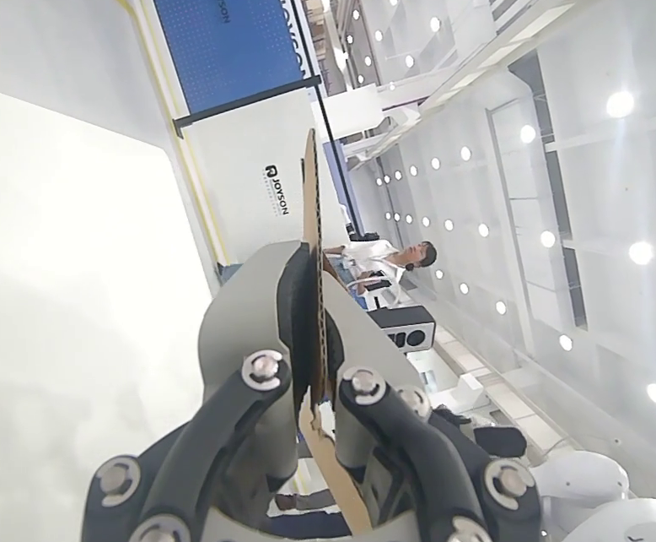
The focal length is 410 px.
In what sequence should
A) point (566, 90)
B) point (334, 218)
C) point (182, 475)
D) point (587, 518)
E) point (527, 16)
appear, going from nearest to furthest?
point (182, 475) < point (587, 518) < point (334, 218) < point (527, 16) < point (566, 90)

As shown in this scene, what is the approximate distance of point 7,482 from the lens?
0.239 m

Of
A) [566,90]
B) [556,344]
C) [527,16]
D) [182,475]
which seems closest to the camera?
[182,475]

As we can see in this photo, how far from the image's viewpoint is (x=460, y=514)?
2.45 inches

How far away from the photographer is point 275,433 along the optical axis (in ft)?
0.291

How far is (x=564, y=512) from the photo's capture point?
1.883 feet

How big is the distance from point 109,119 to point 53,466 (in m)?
2.126

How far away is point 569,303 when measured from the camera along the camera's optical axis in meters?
5.010

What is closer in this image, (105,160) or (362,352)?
(362,352)

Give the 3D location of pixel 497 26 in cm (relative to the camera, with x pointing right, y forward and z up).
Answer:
(174.7, 416.2, 252.1)

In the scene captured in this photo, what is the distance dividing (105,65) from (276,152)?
52.22 inches

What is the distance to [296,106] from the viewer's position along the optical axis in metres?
3.095

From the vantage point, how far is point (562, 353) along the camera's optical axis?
5.287 meters

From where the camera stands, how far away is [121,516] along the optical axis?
64 millimetres

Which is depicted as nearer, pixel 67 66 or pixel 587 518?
pixel 587 518

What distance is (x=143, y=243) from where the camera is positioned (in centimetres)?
55.2

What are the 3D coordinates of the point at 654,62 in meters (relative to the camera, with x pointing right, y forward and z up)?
(2.722, 3.293, 1.738)

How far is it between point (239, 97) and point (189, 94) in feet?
1.275

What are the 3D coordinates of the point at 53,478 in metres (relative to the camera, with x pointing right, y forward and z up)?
(-0.203, 0.280, -0.153)

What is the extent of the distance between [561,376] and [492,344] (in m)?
1.154

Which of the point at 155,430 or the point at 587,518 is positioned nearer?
the point at 155,430

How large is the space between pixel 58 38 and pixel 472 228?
223.04 inches

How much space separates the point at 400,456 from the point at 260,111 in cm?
331.6
